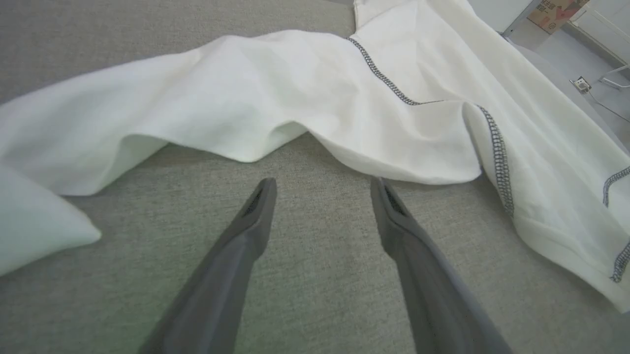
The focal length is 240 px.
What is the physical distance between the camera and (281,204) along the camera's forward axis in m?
0.128

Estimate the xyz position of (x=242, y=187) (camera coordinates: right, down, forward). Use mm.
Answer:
(-36, 11, 126)

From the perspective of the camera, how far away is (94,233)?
97 mm

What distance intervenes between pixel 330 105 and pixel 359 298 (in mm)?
115

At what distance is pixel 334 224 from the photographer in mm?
131

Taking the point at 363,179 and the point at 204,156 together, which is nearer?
the point at 204,156

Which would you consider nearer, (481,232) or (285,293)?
(285,293)

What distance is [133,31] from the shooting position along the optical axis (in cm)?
16.0

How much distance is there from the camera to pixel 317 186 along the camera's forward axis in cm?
14.0

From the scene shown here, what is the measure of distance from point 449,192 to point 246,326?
152mm

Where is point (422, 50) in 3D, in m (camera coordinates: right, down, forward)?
(0.118, -0.125, 0.256)

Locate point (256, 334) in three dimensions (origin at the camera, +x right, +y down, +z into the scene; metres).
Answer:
(-0.023, 0.069, 0.098)

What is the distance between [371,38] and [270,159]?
181 millimetres

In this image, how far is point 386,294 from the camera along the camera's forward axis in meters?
0.121

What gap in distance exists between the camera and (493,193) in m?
0.184

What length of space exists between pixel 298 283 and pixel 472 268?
0.111m

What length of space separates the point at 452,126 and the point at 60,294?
21.7 centimetres

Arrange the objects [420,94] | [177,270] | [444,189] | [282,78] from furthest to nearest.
[420,94]
[444,189]
[282,78]
[177,270]

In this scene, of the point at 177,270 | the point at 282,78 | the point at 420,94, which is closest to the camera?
the point at 177,270

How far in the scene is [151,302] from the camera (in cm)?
9.2

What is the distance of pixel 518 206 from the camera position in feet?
0.548

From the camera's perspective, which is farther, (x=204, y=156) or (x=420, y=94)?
(x=420, y=94)

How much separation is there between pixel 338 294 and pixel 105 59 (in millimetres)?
190
